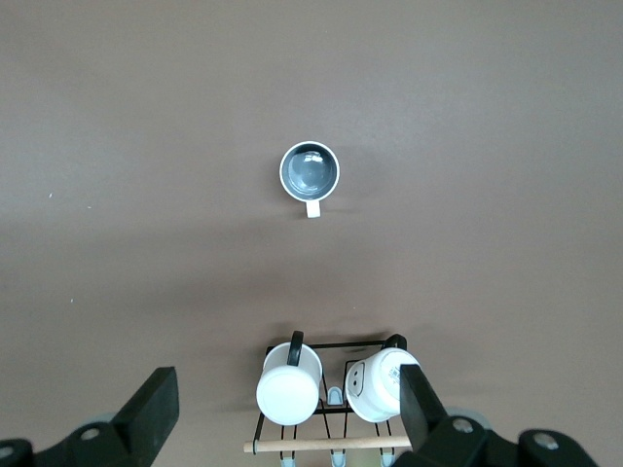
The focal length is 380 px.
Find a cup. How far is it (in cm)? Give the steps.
Pixel: (310, 165)
Edges: (290, 194), (335, 157)
Size in the image = √((335 − 290)² + (194 − 157)²) = 58 px
Actual size ≈ 8.7 cm
Depth = focal length × actual size / size in the image = 380 × 8.7 / 58 = 57.0 cm
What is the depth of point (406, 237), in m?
0.630
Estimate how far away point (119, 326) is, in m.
0.672
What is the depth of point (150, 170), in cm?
61.9
